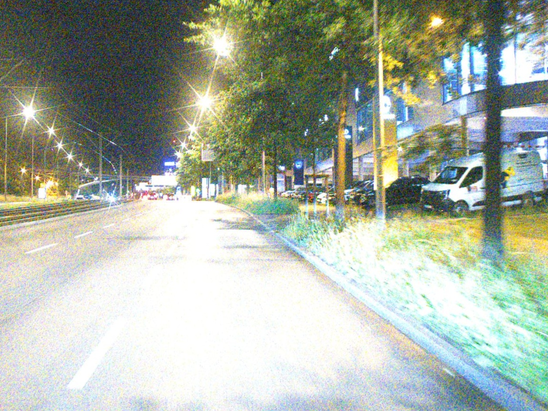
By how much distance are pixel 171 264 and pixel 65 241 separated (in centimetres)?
651

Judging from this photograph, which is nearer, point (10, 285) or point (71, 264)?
point (10, 285)

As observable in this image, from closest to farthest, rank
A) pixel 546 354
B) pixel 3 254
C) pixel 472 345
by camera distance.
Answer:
pixel 546 354, pixel 472 345, pixel 3 254

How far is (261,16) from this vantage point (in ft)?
62.5

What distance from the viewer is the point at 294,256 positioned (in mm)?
17498

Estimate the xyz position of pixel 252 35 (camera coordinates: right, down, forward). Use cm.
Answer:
(-60, -464, 2157)

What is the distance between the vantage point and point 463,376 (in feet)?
21.3

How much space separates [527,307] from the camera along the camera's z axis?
7182 mm

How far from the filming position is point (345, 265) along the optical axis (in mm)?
13455

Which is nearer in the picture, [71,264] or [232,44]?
[71,264]

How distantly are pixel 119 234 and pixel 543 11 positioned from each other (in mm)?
15731

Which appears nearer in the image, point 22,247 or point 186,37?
point 22,247

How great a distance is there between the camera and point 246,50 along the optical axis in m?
21.2

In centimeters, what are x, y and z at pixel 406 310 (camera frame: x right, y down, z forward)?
(156, 118, 908)

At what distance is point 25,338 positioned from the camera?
24.9 ft

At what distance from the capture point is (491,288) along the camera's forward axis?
8544mm

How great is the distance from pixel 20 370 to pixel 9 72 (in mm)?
31069

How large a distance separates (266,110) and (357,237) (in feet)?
94.8

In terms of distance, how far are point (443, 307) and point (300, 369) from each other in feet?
7.30

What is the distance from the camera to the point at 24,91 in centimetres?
3470

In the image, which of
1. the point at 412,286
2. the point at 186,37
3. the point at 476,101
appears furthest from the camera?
the point at 476,101

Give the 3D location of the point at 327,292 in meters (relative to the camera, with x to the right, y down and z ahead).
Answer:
(0.79, 1.23, 11.36)

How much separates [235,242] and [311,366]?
1504cm
